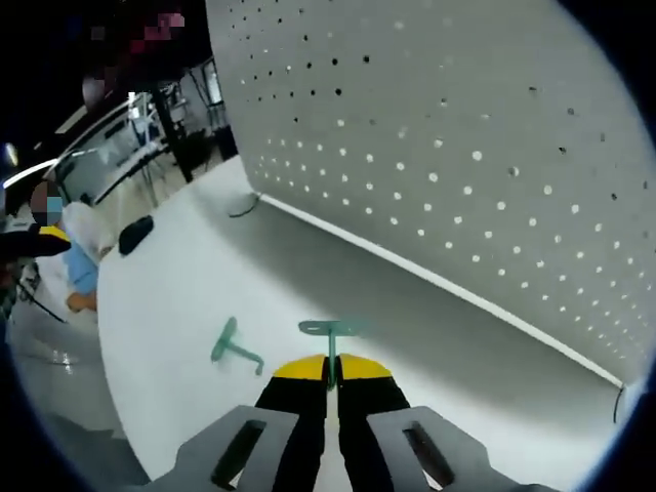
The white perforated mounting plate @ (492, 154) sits 9.1 centimeters from the camera.
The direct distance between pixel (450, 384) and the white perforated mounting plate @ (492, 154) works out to 16.3 centimeters.
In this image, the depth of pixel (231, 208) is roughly 31.2 centimeters.
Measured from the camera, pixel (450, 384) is 12.7 centimeters away.
